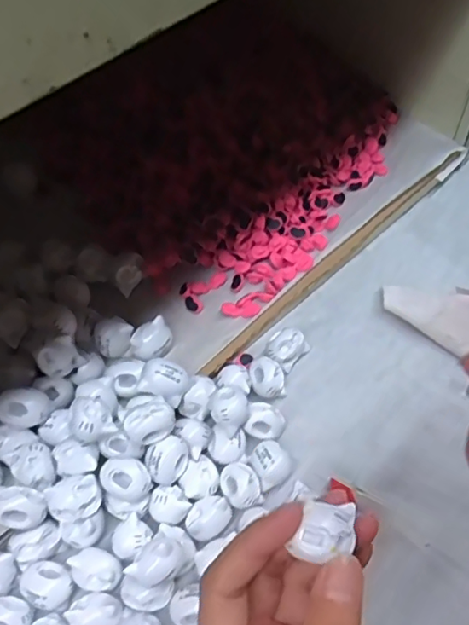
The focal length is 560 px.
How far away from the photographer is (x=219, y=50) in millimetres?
455

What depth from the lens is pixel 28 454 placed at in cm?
28.8

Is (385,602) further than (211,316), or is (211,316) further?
(211,316)

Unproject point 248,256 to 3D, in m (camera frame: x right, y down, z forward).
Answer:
(0.010, -0.036, 0.379)

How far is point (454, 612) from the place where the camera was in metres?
0.267

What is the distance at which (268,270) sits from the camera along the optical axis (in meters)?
0.373

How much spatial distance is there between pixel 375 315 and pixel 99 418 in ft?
0.628

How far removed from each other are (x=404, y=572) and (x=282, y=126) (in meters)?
0.314

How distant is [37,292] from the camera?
1.184 feet

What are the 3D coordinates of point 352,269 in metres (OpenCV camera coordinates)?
(0.083, -0.029, 0.398)

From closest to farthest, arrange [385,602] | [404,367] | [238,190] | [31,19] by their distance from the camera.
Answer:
1. [31,19]
2. [385,602]
3. [404,367]
4. [238,190]

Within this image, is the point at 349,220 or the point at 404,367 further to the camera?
the point at 349,220

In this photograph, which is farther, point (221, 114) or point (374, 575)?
point (221, 114)

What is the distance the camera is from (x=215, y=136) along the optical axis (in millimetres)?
420

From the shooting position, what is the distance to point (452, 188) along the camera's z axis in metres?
0.454

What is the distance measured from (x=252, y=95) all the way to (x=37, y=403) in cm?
28.0

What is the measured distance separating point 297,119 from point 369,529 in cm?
32.5

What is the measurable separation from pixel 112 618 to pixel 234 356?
161 millimetres

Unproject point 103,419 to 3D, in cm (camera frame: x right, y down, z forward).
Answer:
(-6.5, 5.5, 28.5)

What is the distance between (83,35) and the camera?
160 mm

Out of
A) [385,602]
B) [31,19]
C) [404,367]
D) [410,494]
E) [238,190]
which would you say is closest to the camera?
[31,19]

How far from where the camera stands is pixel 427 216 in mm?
435

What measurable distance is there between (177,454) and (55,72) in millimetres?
189
